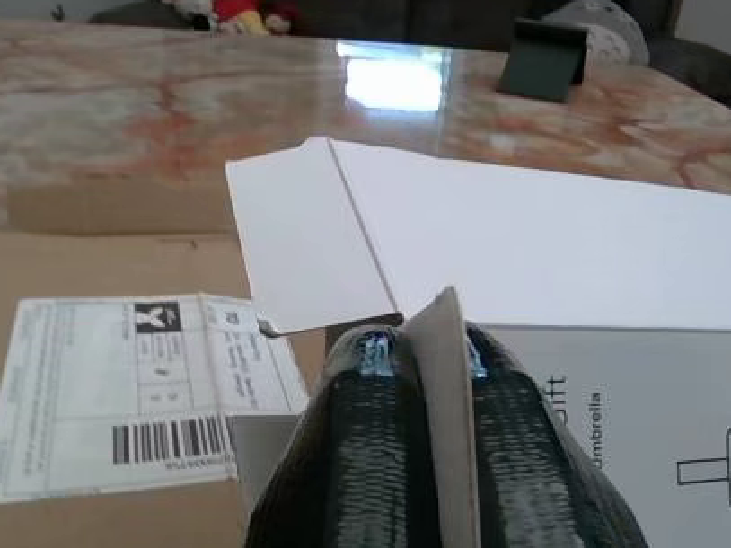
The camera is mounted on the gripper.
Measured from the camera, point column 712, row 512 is 5.8 inches away.
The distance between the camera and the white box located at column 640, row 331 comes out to 5.6 inches.
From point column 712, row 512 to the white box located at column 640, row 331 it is 1.6 inches.
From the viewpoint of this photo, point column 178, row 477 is 7.6 inches away.
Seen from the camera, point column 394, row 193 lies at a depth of 6.2 inches.
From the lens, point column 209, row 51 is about 30.6 inches away.
